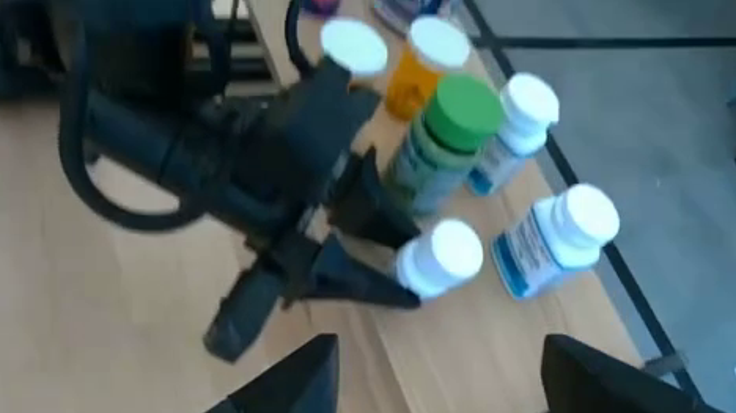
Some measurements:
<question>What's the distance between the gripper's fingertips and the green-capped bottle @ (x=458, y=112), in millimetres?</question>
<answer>214 mm</answer>
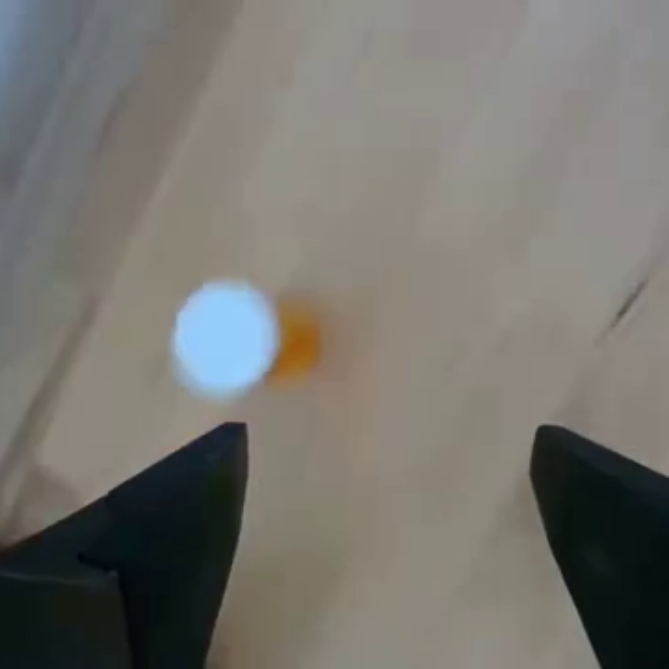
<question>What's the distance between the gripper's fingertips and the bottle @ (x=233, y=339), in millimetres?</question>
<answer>136 mm</answer>
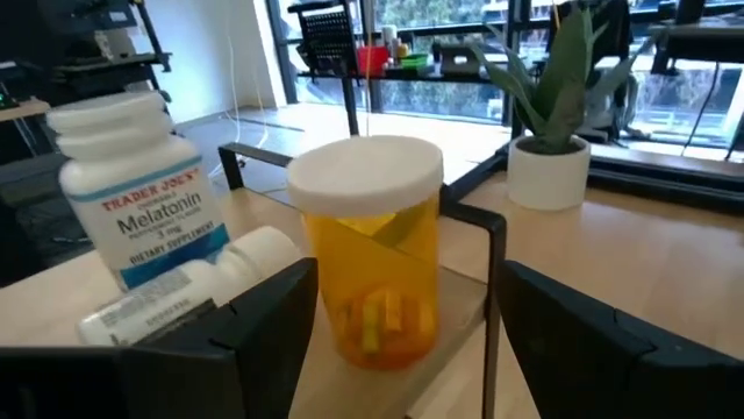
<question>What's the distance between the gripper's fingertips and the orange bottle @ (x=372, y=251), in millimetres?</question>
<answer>13 mm</answer>
